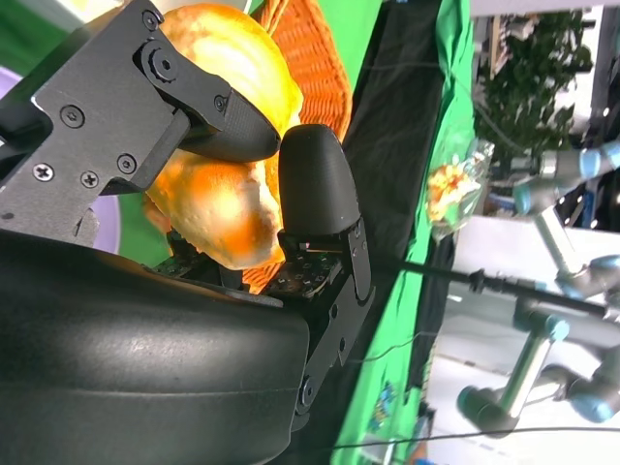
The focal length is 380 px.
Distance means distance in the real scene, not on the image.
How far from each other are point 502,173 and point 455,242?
1.194ft

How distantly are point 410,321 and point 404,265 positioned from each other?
0.221 meters

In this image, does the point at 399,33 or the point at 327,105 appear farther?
the point at 399,33

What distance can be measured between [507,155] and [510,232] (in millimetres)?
872

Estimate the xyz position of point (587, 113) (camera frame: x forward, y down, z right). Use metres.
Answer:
(4.160, -1.323, 3.046)

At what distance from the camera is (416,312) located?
1.033 m

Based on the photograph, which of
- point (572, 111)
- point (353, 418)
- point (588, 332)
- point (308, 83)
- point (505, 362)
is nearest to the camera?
point (308, 83)

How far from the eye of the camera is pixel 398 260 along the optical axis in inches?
33.40

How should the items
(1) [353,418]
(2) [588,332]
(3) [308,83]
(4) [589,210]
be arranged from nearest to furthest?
(3) [308,83], (1) [353,418], (2) [588,332], (4) [589,210]

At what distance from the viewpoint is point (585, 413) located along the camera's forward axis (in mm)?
1313

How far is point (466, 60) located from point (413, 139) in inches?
15.61

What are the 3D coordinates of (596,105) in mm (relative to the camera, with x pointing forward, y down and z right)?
(4261, -1455, 3220)

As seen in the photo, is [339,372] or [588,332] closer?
[339,372]

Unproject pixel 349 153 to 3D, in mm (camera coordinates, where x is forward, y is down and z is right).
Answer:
(1011, -210, 90)

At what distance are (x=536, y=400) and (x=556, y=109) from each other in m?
3.804

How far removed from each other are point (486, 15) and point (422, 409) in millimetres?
2713

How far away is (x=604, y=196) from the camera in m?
4.993

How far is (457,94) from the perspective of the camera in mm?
1043

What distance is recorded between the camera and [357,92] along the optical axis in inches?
41.85

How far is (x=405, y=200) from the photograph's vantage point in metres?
0.922

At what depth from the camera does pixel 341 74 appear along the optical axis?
0.452m

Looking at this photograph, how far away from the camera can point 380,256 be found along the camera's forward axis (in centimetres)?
86.9

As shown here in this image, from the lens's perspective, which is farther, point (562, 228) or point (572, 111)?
point (572, 111)
